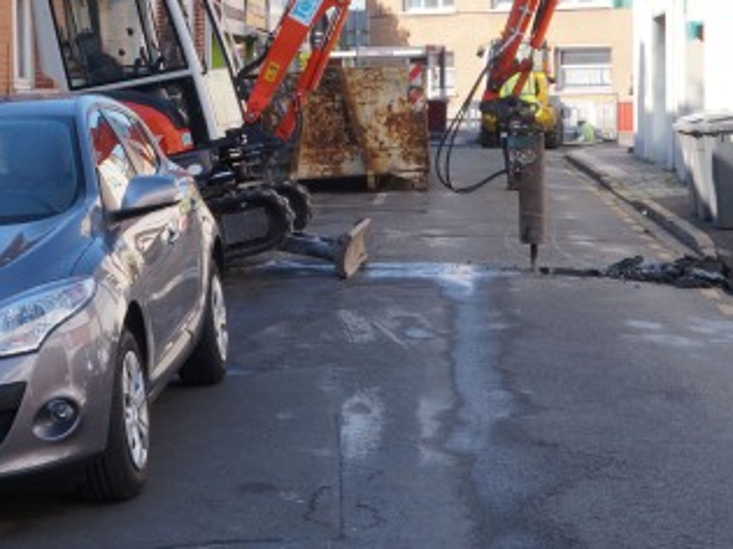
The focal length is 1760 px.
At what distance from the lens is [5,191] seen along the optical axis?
24.9 ft

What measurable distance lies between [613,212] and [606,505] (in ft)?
52.6

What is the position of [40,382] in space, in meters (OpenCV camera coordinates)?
(-1.15, 0.38, 6.28)

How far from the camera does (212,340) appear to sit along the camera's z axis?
9305 millimetres

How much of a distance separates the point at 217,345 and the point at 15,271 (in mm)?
2870

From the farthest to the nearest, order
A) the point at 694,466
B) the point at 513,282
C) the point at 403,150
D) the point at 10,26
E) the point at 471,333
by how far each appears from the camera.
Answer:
the point at 403,150
the point at 10,26
the point at 513,282
the point at 471,333
the point at 694,466

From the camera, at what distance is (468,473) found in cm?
742

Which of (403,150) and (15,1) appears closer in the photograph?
(15,1)

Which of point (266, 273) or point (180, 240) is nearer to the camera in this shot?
point (180, 240)

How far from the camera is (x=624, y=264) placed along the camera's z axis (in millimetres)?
15084

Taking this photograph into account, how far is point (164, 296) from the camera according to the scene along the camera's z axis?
26.0ft

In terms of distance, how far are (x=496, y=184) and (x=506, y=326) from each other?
15.9 m

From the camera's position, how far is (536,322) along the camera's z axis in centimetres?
1193

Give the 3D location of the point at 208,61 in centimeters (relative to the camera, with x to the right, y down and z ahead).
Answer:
(-142, -191, 1579)

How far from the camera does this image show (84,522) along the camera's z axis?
22.0 feet

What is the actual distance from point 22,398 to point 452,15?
54709mm

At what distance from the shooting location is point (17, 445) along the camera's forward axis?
6249 millimetres

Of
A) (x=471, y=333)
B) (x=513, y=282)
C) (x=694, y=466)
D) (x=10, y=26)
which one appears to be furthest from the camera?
(x=10, y=26)

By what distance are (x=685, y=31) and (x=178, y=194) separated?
22.4 m

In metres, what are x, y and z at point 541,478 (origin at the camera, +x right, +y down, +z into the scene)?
(0.72, 0.84, 7.32)

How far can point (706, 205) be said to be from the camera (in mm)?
19249

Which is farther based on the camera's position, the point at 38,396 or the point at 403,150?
the point at 403,150

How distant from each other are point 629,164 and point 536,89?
241 inches
